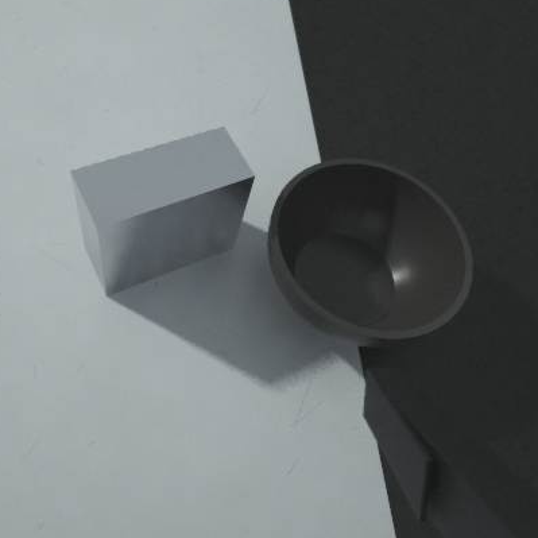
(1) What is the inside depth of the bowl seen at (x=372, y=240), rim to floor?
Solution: 33 millimeters
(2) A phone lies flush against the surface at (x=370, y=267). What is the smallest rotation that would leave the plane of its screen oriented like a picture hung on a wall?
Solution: 90 degrees
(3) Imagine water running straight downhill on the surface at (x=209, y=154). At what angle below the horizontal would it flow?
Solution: 0 degrees
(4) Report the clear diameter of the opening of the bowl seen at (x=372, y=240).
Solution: 76 millimeters
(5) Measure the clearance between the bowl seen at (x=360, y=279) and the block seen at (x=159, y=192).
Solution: 10 millimeters
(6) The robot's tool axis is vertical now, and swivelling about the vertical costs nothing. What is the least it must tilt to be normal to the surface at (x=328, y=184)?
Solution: 76 degrees
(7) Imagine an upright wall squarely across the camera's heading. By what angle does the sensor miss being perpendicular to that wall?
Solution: 31 degrees
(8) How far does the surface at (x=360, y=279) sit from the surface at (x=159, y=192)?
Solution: 103 millimeters
